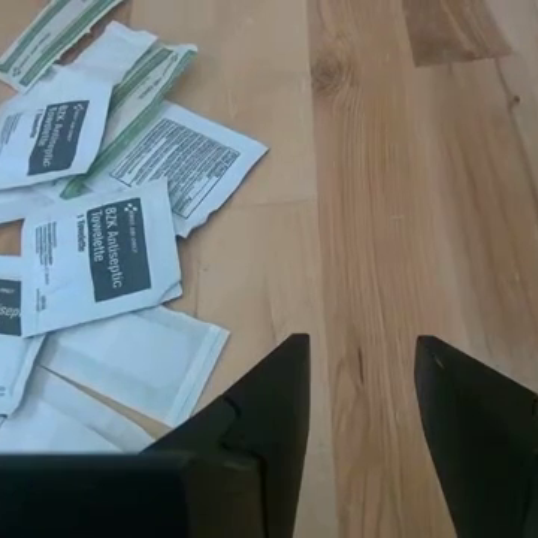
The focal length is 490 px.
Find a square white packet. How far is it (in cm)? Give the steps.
Pixel: (99, 245)
Edges: (24, 272), (175, 242)
Size in the image = √((175 - 24)² + (272 - 242)²) = 154 px
Physical size ≈ 5.7 cm
Depth = focal length × physical size / size in the image = 490 × 5.7 / 154 = 18.1 cm
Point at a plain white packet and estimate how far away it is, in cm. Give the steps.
Pixel: (139, 356)
Edges: (110, 398), (151, 309)
Size in the image = √((151 - 110)² + (398 - 309)²) = 98 px
Physical size ≈ 3.1 cm
Depth = focal length × physical size / size in the image = 490 × 3.1 / 98 = 15.5 cm
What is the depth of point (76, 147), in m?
0.195
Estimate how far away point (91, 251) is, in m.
0.175
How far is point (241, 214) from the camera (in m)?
0.177
